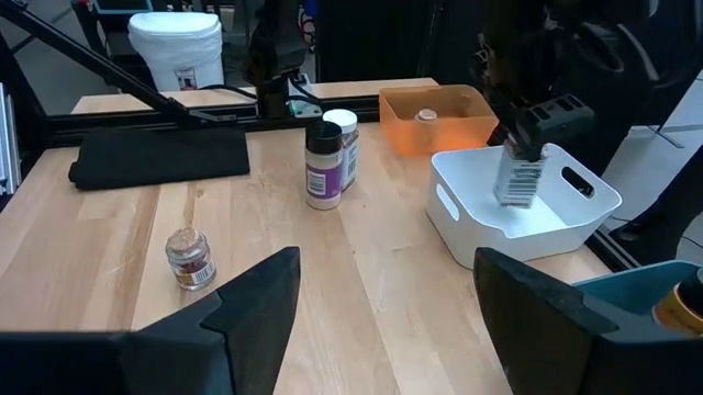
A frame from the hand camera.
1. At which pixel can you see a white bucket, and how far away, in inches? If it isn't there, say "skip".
(177, 47), 72 in
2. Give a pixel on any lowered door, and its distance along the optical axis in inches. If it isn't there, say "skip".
skip
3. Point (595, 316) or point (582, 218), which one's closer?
point (595, 316)
